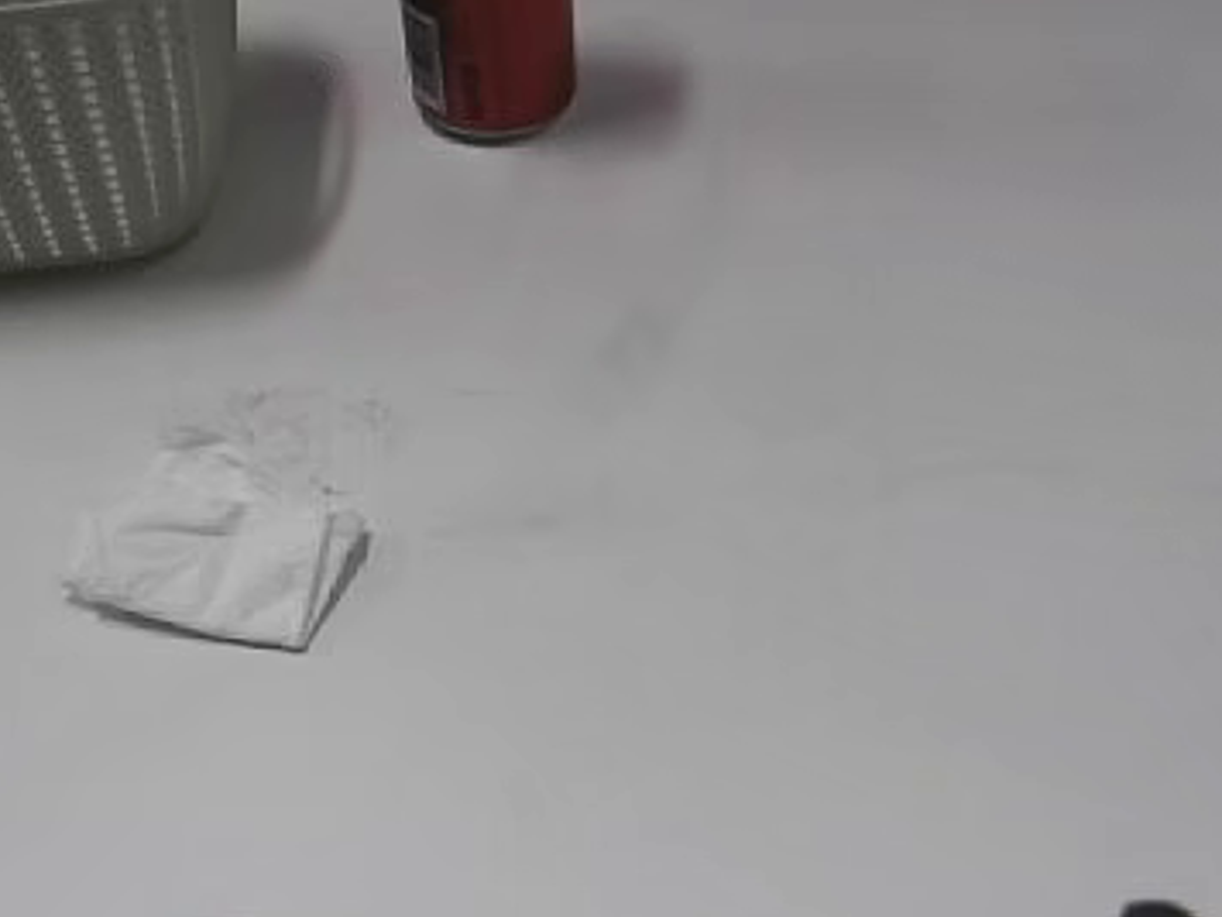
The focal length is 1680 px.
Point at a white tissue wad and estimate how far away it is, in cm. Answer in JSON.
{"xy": [224, 551], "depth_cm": 42.4}
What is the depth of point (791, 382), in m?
0.479
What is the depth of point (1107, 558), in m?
0.436
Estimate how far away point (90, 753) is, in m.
0.396
